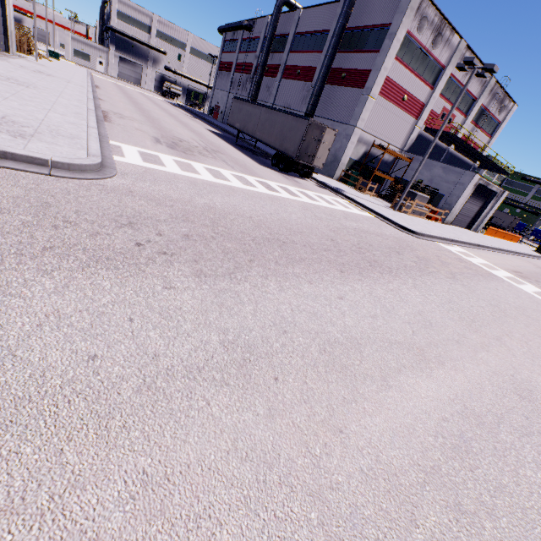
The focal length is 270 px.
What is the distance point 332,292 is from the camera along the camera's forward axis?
6070mm

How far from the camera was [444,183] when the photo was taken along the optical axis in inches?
1025

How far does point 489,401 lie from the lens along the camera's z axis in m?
4.56

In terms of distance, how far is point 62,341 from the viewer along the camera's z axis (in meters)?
2.89

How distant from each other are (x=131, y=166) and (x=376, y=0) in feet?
92.2

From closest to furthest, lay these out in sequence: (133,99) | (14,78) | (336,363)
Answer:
1. (336,363)
2. (14,78)
3. (133,99)

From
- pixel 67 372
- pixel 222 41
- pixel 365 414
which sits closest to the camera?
pixel 67 372

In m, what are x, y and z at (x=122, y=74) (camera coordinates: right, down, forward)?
(-35.48, -46.80, 64.69)

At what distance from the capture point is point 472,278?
11812 mm

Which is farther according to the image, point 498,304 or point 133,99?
point 133,99

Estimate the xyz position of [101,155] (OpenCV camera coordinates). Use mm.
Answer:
(-4978, -3364, 7945)

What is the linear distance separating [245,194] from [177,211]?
4422 millimetres

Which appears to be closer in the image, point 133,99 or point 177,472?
point 177,472

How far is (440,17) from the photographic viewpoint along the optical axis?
2288 centimetres

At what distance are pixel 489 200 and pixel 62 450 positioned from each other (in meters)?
37.3

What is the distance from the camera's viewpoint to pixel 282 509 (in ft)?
7.44

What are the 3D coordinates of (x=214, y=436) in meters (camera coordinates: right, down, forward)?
(-0.54, 1.58, 2.58)

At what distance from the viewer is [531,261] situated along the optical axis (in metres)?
26.5

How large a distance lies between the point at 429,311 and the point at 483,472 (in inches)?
169

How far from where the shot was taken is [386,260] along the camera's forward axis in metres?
9.68

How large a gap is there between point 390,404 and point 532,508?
1.70 m

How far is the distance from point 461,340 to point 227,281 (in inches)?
215

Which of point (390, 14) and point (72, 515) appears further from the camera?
point (390, 14)
